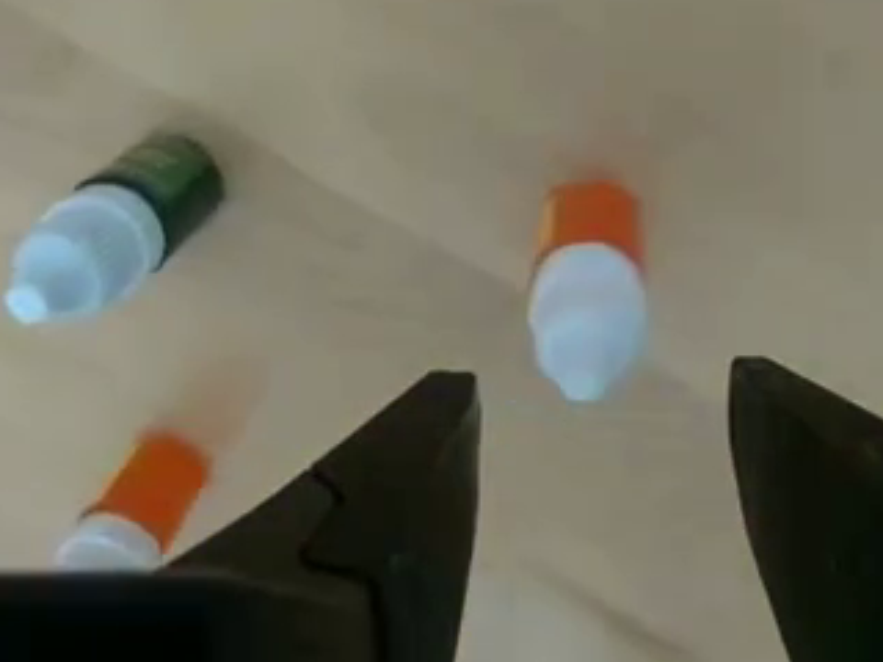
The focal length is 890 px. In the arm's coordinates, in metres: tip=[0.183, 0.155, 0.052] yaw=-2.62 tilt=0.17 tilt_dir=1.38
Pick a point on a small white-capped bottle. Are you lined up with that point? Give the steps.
Small white-capped bottle: at (108, 235)
Where the gripper would land: (611, 292)
Gap right in the picture ≈ -0.077 m
Gap up in the picture ≈ 0.004 m
Picture right, in the arm's axes = (cos(yaw), sin(yaw)) = (cos(-2.62), sin(-2.62)) = (-0.867, -0.498)
Picture up, in the arm's axes = (-sin(yaw), cos(yaw)) = (0.498, -0.867)
Move = gap right · picture right + gap up · picture up = -0.077 · (-0.867, -0.498) + 0.004 · (0.498, -0.867) = (0.069, 0.035) m
Goal = tip + move = (0.183, 0.155) + (0.069, 0.035) = (0.252, 0.190) m
Length of the move = √(0.069² + 0.035²) = 0.077 m
Lined up (within 0.02 m)? 0.077 ≥ 0.02, so no
